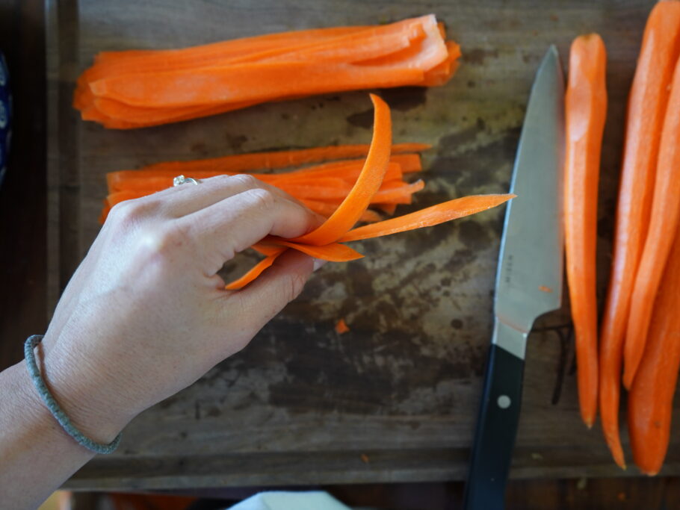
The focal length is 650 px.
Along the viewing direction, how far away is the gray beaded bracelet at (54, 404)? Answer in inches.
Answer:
11.8
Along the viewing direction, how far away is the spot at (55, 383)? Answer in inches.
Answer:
12.0
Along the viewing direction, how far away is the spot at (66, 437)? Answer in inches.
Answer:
12.1
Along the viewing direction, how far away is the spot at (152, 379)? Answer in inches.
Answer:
12.2
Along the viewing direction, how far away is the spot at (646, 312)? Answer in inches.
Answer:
17.2
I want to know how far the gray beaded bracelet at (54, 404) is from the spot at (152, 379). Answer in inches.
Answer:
1.7
